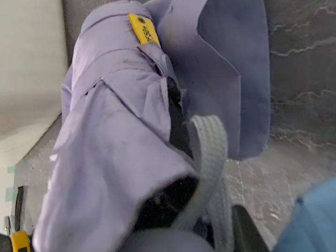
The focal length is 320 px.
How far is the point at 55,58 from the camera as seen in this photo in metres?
0.338

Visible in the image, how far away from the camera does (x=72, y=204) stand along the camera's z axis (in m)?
0.078

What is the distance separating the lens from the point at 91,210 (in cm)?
7.6

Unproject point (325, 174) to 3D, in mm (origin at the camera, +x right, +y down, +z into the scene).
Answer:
(60, 16, 132)

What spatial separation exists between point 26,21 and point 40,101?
0.282 feet

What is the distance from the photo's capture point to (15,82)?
30.5 cm

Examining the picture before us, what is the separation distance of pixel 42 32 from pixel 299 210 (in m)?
0.326

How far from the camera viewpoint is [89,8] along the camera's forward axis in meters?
0.310

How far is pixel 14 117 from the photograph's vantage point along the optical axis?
12.65 inches

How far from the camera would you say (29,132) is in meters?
0.394

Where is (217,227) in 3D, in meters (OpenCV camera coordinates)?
(0.011, 0.021, 0.080)

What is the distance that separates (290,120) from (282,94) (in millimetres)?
11

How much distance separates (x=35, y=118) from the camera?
34.8 centimetres

